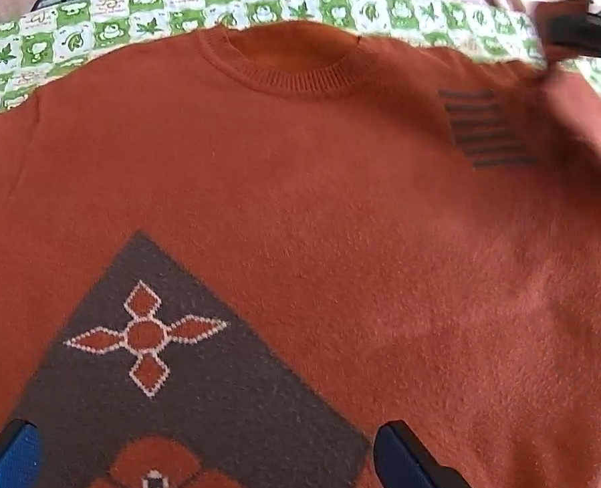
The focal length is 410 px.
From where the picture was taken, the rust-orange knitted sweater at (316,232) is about 23 centimeters away.
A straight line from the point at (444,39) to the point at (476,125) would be 17 centimeters long.
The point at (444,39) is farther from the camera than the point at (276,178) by 17 centimeters.
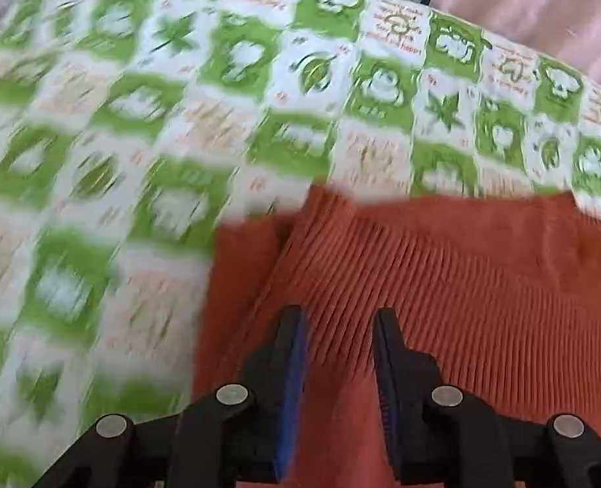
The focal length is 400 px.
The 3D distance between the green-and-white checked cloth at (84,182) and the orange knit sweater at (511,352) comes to 19 centimeters.
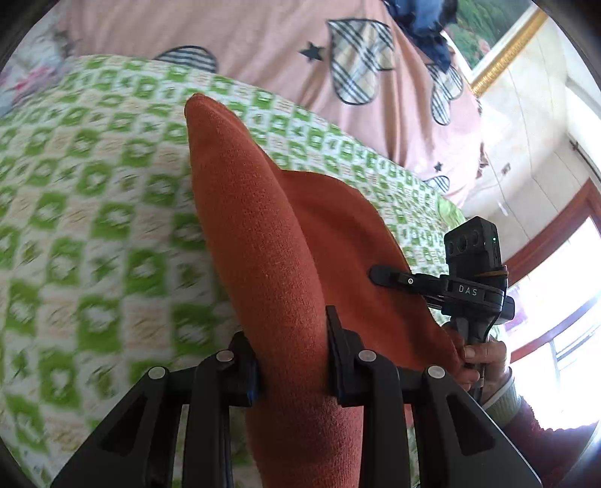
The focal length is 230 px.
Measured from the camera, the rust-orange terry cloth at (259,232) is 11 centimeters away.
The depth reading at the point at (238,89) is 31 centimeters.
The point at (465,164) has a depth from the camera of 66 centimeters.
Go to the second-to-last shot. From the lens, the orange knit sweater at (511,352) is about 14 centimeters away.
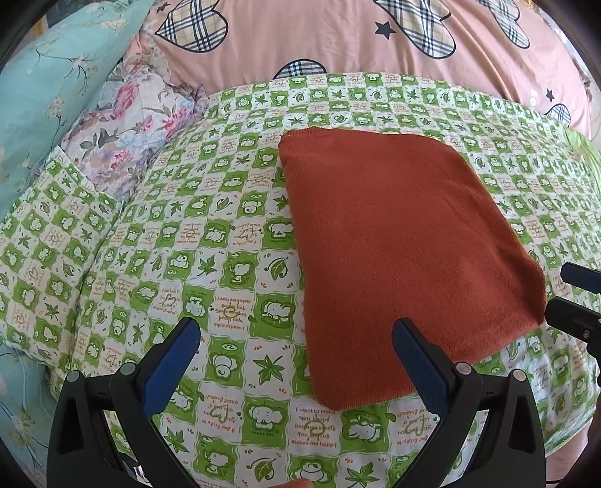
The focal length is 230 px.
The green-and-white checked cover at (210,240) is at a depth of 26 centimeters.
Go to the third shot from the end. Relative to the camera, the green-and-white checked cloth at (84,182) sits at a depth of 16 centimeters.
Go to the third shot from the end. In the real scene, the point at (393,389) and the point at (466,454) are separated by 3 centimeters, point to point.
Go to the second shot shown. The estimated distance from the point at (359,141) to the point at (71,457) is 18 centimeters.
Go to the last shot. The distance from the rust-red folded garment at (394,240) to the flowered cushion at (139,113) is 54 centimeters.
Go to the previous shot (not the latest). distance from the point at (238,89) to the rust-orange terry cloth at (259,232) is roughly 35 centimeters
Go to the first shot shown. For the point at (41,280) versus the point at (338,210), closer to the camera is the point at (41,280).
